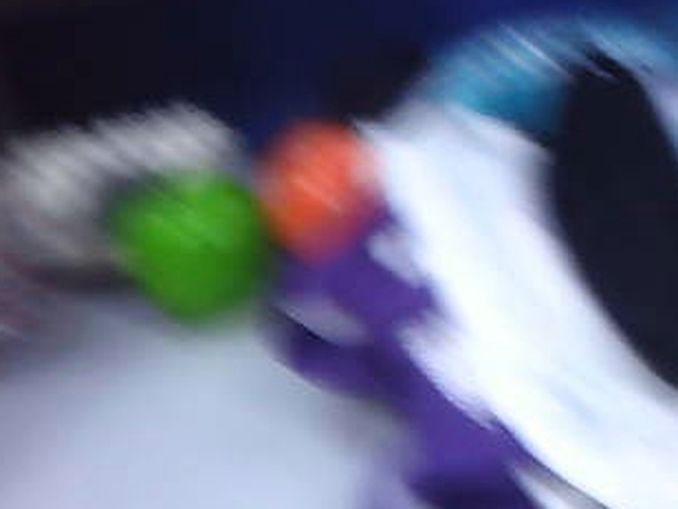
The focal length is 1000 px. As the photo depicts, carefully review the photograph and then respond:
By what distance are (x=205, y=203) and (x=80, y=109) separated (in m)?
0.276

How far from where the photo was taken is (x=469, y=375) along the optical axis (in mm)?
349

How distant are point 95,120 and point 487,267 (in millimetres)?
455

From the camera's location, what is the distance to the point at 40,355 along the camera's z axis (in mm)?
566

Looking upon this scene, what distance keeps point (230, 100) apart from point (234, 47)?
4.0 cm

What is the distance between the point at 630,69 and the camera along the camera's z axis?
505 millimetres

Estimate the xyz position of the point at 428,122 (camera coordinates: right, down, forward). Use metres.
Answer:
(0.044, -0.065, 0.492)

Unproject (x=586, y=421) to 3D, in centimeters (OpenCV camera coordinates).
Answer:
(8.1, 5.5, 32.3)

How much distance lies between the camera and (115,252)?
60.0cm

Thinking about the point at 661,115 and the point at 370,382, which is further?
the point at 661,115

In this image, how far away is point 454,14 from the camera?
698 millimetres

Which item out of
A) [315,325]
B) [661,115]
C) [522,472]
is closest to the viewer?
[522,472]

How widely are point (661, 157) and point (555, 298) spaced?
0.096 meters

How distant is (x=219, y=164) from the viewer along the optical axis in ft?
2.200

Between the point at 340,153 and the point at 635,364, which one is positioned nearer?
the point at 635,364

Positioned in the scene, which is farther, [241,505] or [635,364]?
[241,505]

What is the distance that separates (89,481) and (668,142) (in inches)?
11.70

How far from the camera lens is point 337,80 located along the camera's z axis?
0.613m

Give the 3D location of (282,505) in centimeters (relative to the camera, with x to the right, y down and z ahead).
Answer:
(-2.2, 9.9, 39.7)

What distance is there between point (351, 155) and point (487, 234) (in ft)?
0.437

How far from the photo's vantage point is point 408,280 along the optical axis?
39.3 centimetres

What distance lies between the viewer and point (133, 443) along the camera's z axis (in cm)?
46.5

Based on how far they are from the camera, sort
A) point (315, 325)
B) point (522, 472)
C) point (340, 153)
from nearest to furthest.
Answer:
point (522, 472) → point (315, 325) → point (340, 153)
